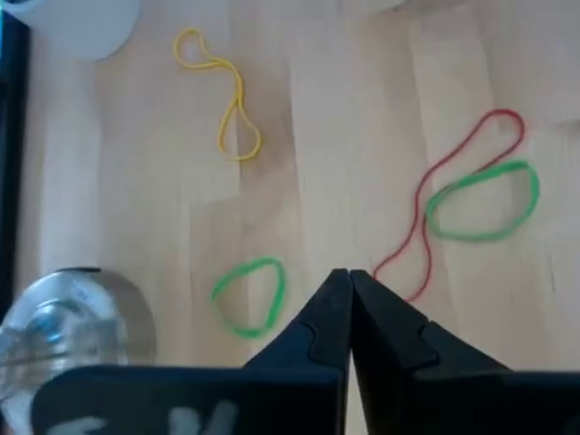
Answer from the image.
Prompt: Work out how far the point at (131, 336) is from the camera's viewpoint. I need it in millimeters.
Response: 288 millimeters, roughly.

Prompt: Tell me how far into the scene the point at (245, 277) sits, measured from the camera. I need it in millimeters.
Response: Close to 287 millimeters.

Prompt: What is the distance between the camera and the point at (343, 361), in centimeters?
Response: About 6.0 centimeters.

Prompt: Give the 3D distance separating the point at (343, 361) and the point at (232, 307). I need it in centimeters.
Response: Around 23.5 centimeters, point to point.

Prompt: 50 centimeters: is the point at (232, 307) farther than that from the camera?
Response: nope

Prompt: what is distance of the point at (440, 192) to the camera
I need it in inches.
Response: It's about 9.7 inches away.

